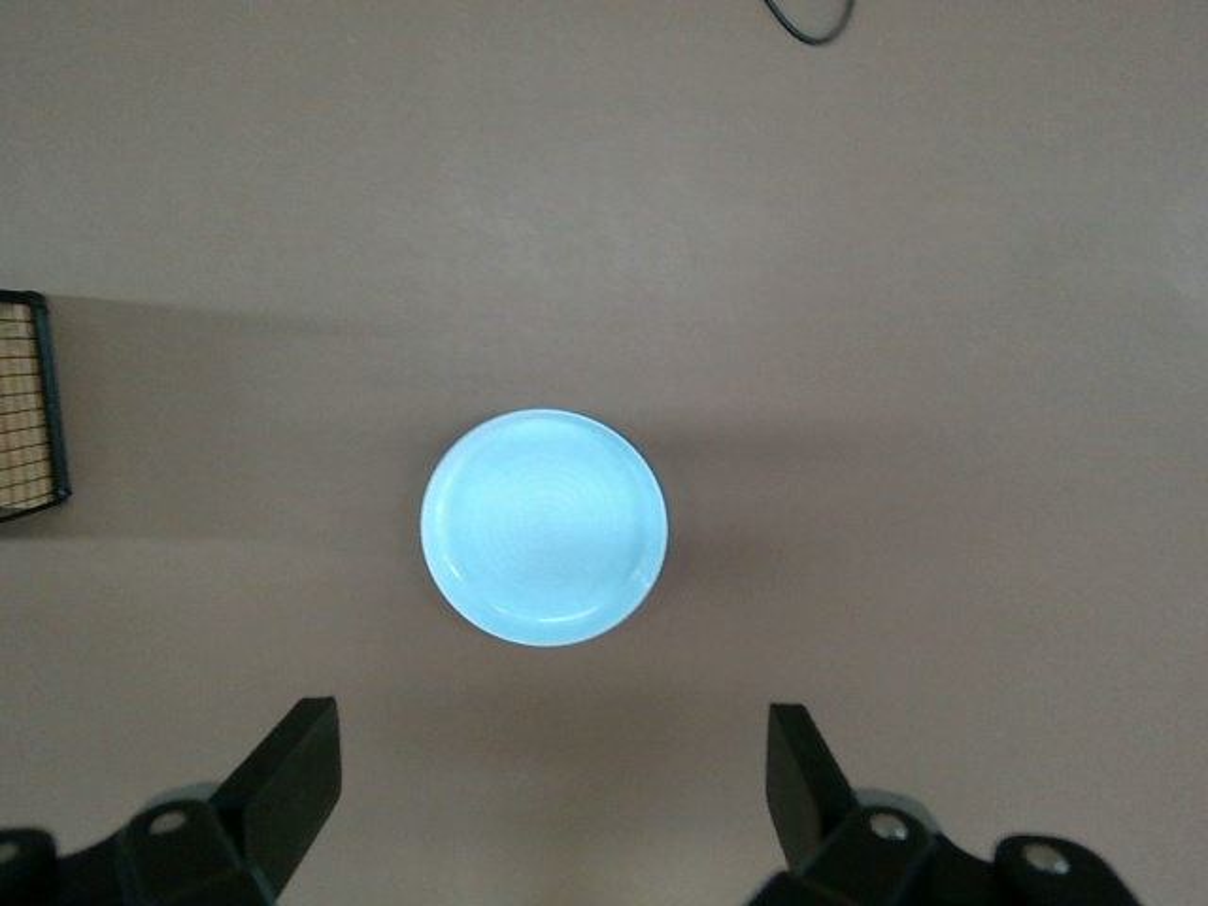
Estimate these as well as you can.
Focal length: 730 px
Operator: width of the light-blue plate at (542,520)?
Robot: Approximately 18.7 cm.
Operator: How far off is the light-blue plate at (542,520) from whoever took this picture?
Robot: Roughly 56.9 cm.
